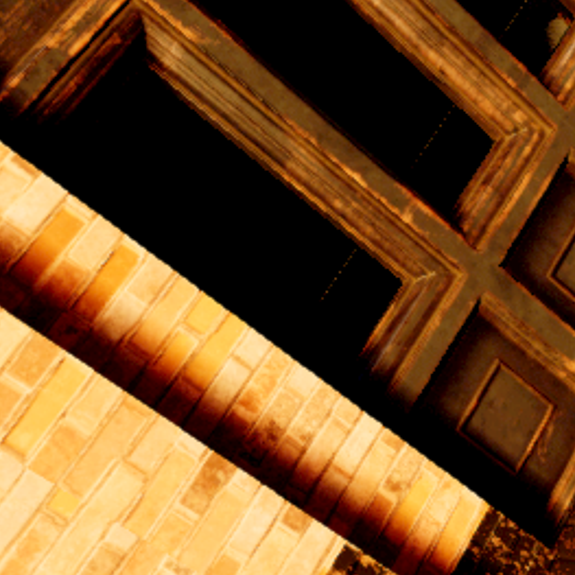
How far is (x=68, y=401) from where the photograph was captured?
5.95ft

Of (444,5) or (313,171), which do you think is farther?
(444,5)

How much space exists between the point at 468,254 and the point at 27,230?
146cm

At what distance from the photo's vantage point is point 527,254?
2.70 meters

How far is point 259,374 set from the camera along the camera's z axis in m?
2.12

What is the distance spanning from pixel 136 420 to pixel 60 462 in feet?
0.69

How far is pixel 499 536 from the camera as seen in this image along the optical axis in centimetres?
220

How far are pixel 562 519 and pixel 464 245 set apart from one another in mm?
1061

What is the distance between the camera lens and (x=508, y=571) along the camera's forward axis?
2175 millimetres

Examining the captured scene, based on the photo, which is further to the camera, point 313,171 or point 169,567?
point 313,171

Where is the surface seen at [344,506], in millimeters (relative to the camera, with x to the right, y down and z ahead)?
(180, 686, 2086)

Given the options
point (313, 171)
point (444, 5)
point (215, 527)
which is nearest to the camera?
point (215, 527)

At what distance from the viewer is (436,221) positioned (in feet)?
8.37

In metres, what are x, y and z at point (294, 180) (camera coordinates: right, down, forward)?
(0.04, -0.35, 2.57)

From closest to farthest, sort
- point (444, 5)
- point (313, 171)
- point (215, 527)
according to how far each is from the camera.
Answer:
point (215, 527) < point (313, 171) < point (444, 5)

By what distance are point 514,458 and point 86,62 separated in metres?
1.96

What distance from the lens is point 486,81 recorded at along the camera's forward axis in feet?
9.19

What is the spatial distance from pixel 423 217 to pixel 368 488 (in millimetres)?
996

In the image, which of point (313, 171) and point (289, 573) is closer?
point (289, 573)

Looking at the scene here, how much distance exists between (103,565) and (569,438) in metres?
1.75

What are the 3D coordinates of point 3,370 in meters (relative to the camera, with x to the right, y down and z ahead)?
(-0.69, 0.22, 1.79)

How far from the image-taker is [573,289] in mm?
2721

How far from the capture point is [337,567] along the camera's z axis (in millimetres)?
1880
